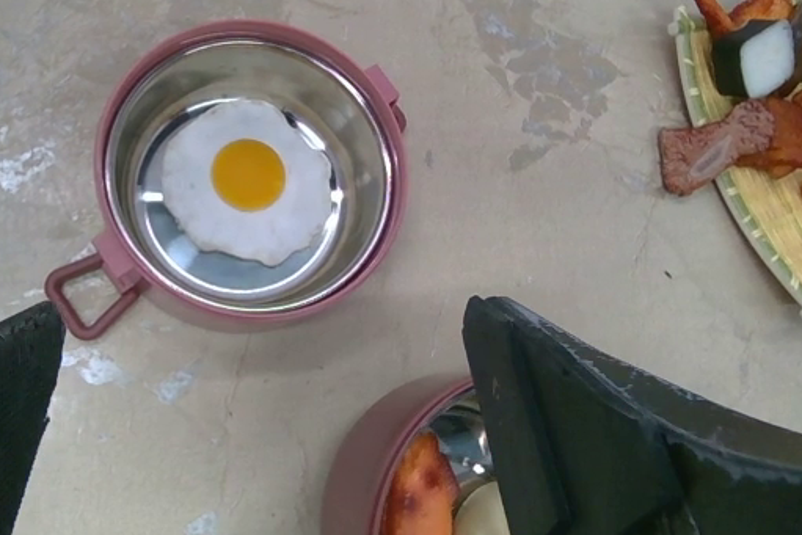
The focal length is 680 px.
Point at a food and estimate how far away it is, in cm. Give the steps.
Pixel: (700, 151)
Opposite edges: (662, 166), (775, 128)
Size in the image = √((775 − 662)² + (166 − 128)²) = 119 px
Real size ≈ 7.5 cm
Depth = focal length × real size ÷ size in the image = 680 × 7.5 ÷ 119 = 42.9 cm
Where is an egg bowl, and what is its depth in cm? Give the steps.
Pixel: (234, 61)
Opposite edges: (97, 182), (404, 167)
Size in the image = √((404 − 97)² + (182 − 167)²) = 307 px
Real size ≈ 14.3 cm
Depth = focal length × real size ÷ size in the image = 680 × 14.3 ÷ 307 = 31.7 cm
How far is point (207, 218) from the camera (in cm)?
35.4
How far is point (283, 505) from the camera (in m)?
0.332
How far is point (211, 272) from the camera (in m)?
0.352
